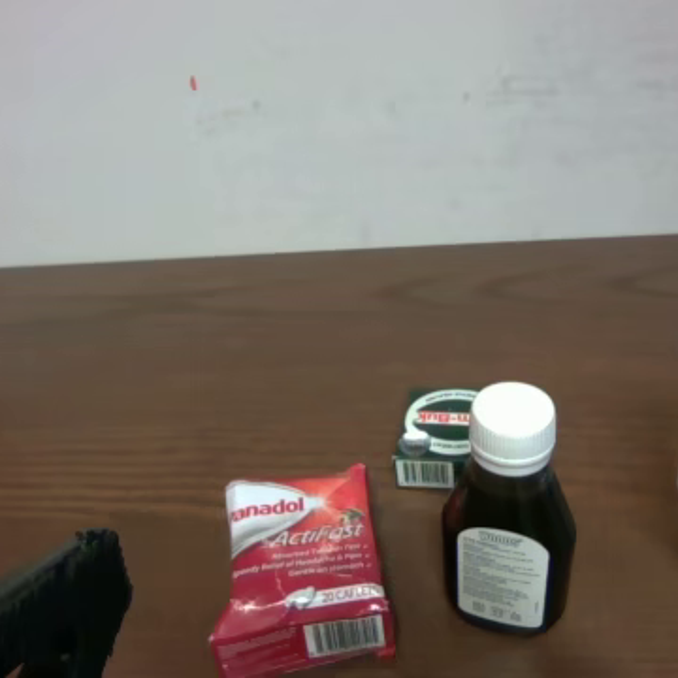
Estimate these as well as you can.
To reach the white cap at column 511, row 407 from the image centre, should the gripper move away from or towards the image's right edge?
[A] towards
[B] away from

[A]

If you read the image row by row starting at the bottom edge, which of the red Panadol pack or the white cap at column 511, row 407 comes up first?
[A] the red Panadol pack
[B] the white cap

[A]

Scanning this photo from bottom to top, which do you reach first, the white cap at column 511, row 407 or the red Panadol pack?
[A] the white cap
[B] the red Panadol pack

[B]

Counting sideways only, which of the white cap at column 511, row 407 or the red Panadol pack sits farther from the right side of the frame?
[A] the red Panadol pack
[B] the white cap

[A]

